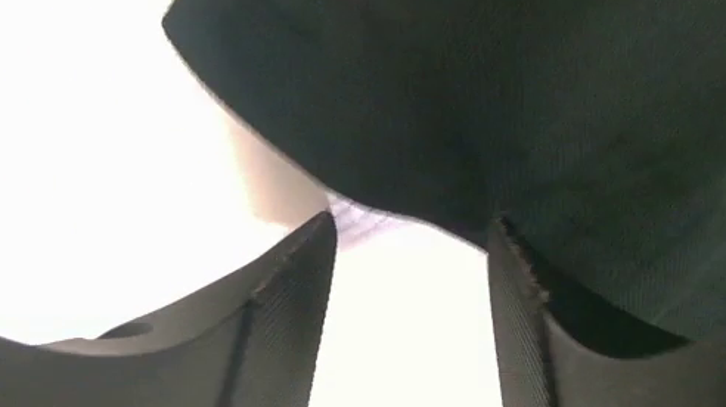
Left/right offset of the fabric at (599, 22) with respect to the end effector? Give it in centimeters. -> Close to 4.4 cm right.
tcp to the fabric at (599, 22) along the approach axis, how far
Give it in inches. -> 1.0 in forward.
